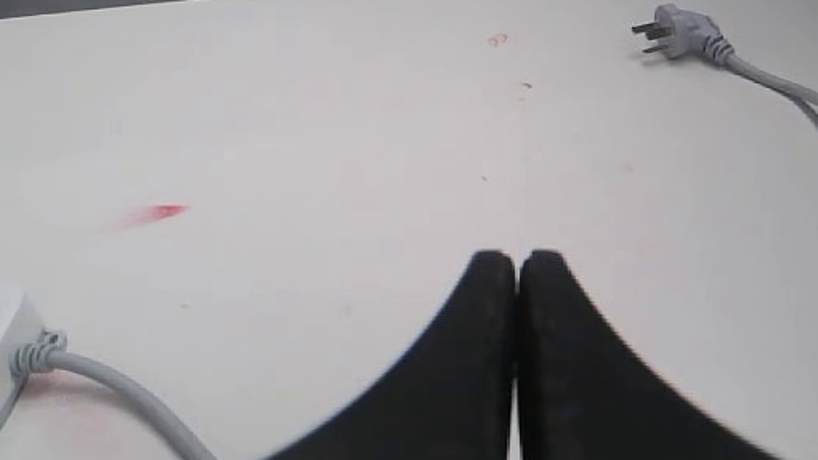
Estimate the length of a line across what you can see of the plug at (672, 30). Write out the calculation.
Physical size ≈ 5.9 cm
Opposite edges: (640, 24), (729, 43)
Size in pixels = √((729 − 640)² + (43 − 24)²) = 91 px
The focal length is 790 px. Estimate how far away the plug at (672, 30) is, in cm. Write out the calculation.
Distance = focal length × physical size ÷ size in pixels = 790 × 5.9 ÷ 91 = 51.2 cm
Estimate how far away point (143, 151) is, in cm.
47.8
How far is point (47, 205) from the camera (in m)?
0.44
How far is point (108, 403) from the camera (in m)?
0.32
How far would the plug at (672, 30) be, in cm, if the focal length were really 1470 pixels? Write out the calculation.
Distance = focal length × physical size ÷ size in pixels = 1470 × 5.9 ÷ 91 = 95.3 cm
